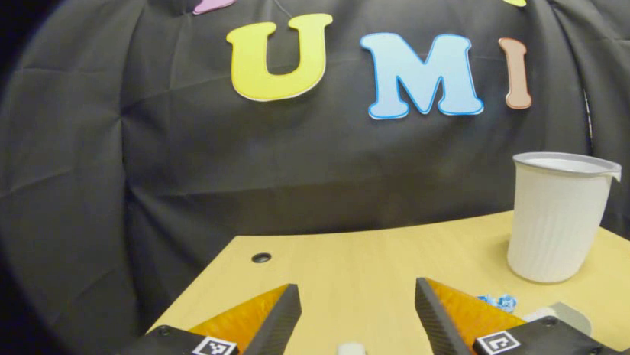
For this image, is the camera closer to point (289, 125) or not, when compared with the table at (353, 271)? no
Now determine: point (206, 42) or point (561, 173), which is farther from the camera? point (206, 42)
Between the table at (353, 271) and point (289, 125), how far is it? 0.490 m
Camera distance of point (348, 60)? 0.677 m
